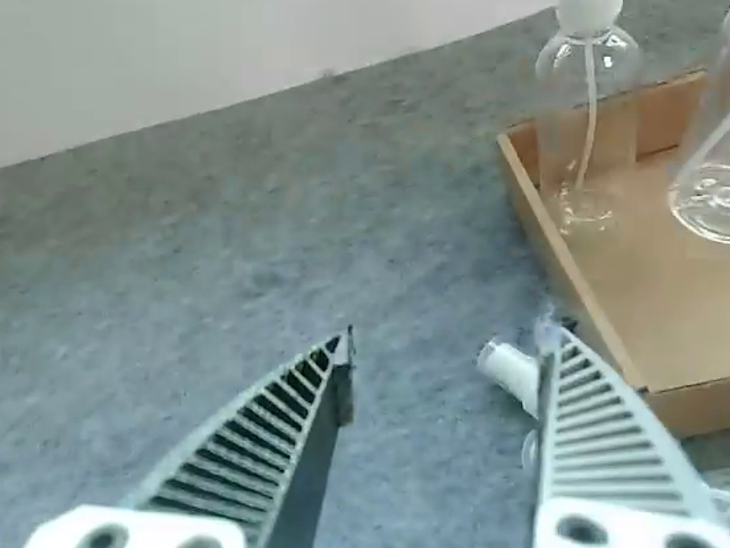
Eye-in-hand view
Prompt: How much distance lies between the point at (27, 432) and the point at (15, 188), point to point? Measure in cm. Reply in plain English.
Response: Roughly 24.0 centimeters in a straight line.

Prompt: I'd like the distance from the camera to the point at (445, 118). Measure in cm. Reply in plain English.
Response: About 38.0 centimeters.

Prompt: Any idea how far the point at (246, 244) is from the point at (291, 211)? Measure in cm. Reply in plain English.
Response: It's about 3.4 centimeters.

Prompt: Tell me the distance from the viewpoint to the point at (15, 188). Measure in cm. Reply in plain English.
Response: 46.1 centimeters.

